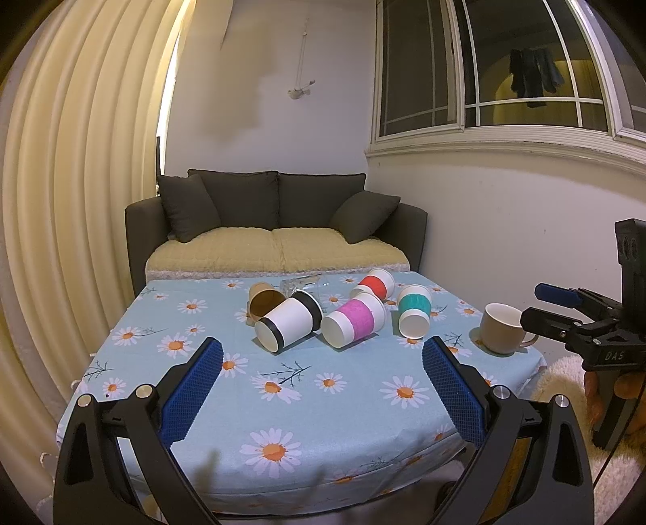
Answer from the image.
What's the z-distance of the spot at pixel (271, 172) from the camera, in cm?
About 135.9 cm.

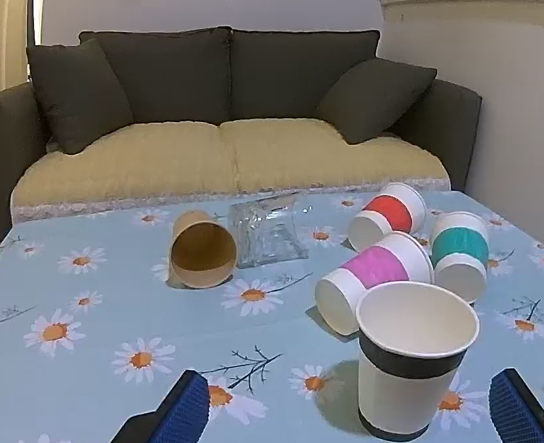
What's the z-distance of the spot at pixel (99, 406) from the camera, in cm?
About 25.9 cm.

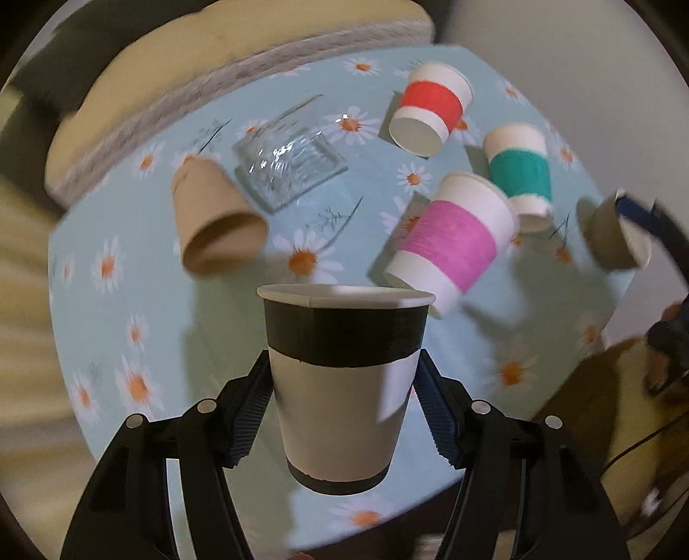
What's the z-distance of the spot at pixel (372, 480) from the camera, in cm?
About 9.4 cm.

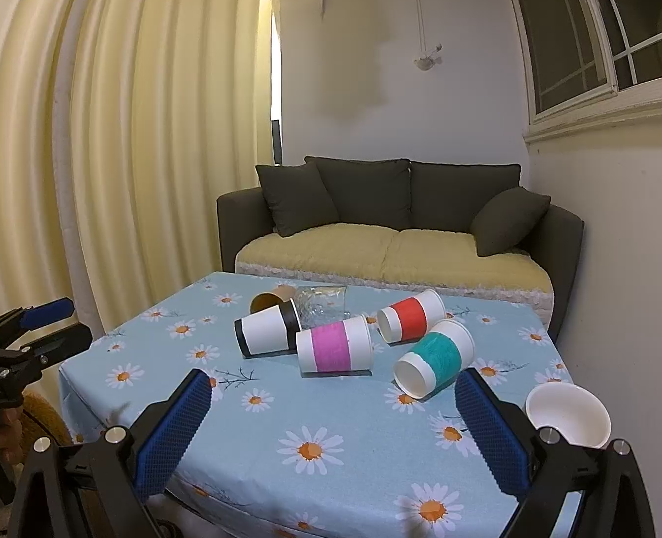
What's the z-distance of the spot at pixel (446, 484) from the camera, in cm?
About 20.7 cm.

